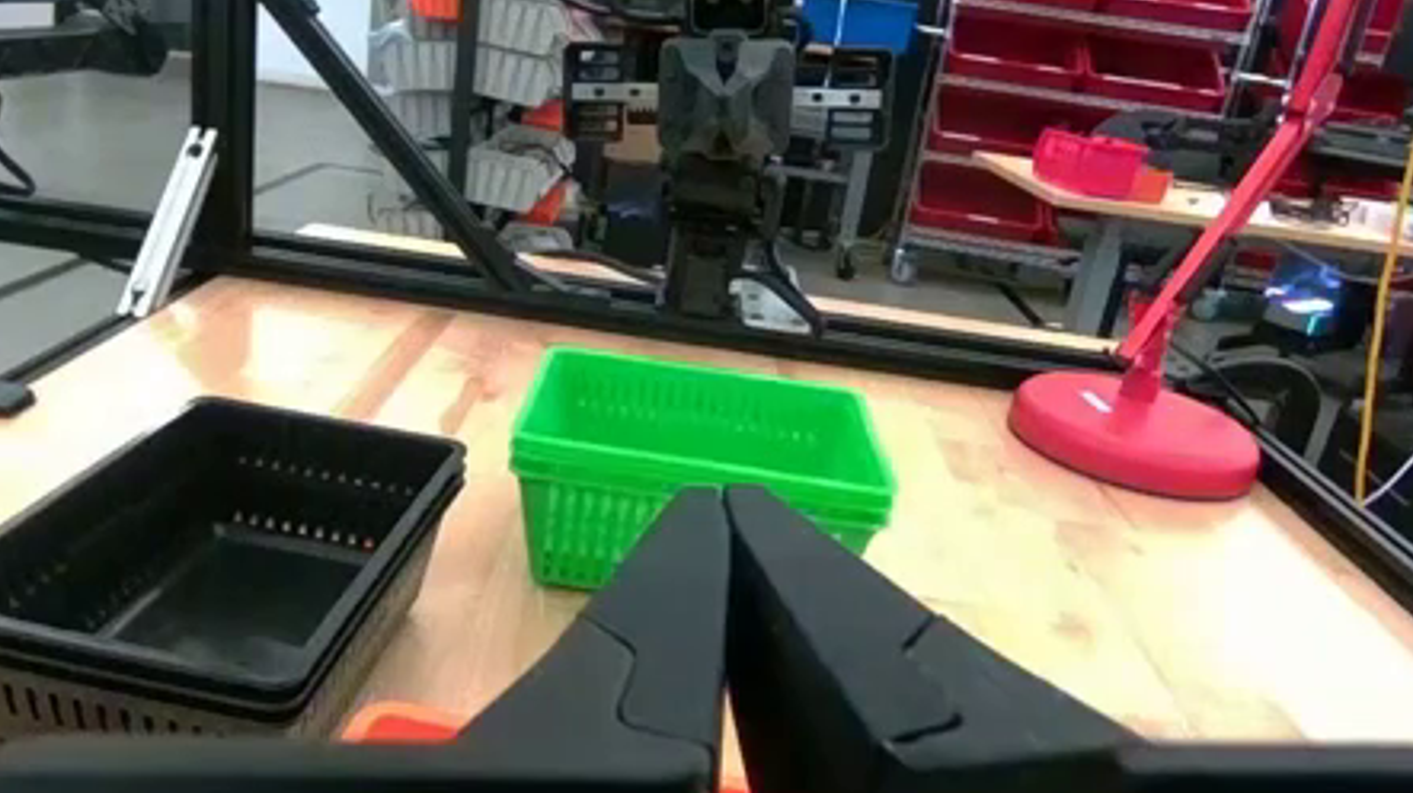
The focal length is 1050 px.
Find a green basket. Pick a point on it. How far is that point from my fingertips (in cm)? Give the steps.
Where the fingertips would meet: pixel (712, 528), depth ≈ 10.9 cm
Green basket: pixel (784, 426), depth ≈ 49.4 cm
Ahead = object depth - fingertip depth = 49.4 - 10.9 = 38.5 cm
Right of the fingertips ≈ 7.1 cm
Down from the fingertips ≈ 1.8 cm
Total distance = √(ahead² + right² + down²) = √(38.5² + 7.1² + 1.8²) = 39.2 cm
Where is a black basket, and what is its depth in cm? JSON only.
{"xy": [180, 602], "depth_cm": 37.3}
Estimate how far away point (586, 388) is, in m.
0.498
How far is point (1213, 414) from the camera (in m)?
0.655
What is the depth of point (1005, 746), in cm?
5.7
